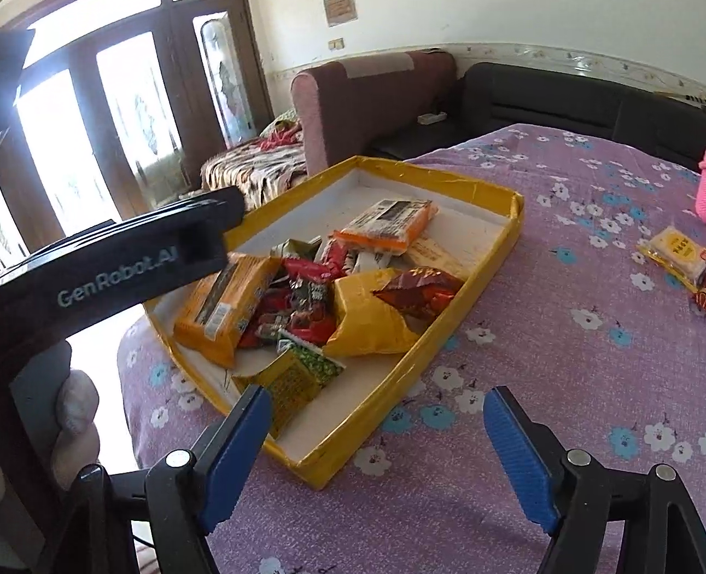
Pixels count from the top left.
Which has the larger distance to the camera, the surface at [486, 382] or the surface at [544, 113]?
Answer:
surface at [544, 113]
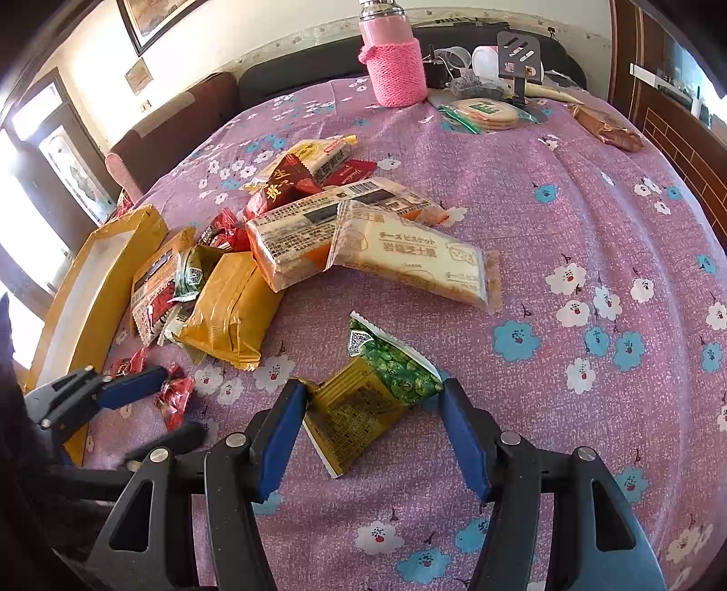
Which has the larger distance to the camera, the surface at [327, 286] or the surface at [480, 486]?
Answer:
surface at [327, 286]
